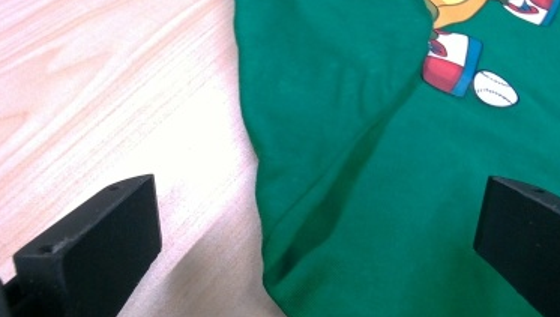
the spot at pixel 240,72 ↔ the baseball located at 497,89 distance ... 106 mm
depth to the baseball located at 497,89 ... 131 mm
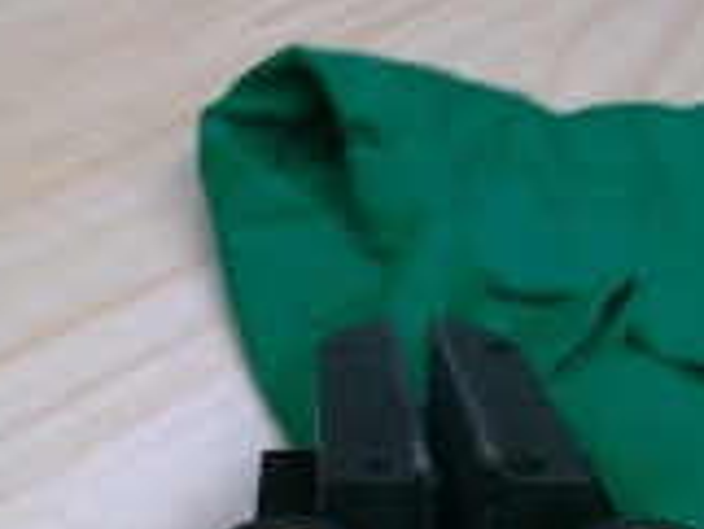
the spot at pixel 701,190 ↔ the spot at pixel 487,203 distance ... 50 mm
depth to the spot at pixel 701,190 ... 213 mm
